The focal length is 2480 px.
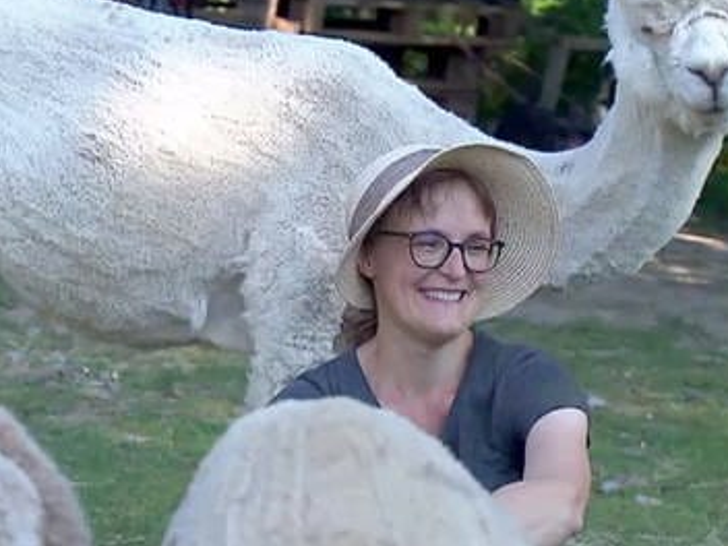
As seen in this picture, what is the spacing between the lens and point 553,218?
4021 millimetres

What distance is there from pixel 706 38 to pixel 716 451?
2982 mm

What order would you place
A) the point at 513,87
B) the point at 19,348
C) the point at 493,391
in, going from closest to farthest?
the point at 493,391 → the point at 19,348 → the point at 513,87

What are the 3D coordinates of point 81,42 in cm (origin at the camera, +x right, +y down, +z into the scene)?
(-65, -53, 570)

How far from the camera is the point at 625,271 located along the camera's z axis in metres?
5.76

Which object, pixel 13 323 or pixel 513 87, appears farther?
pixel 513 87

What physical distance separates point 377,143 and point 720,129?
0.78m

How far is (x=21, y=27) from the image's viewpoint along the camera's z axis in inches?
224

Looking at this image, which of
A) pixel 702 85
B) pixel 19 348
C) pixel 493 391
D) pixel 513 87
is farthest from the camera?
pixel 513 87

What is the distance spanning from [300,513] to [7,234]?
9.68 ft

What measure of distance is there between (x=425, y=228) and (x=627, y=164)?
1946mm

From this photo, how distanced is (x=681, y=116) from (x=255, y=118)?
95cm

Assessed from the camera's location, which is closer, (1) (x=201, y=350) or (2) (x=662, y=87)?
(2) (x=662, y=87)

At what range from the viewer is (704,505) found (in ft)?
24.2

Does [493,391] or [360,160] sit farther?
[360,160]

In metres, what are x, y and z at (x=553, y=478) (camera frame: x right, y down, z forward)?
(0.28, 0.30, 3.65)

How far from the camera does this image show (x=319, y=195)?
17.8 ft

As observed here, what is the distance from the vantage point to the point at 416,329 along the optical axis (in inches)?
149

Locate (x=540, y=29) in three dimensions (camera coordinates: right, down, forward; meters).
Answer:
(0.99, -1.36, 13.96)

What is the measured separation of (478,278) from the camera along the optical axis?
3.85 metres

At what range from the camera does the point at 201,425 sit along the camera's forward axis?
8.28m

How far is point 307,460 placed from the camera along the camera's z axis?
9.47ft

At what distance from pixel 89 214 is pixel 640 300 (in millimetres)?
5979
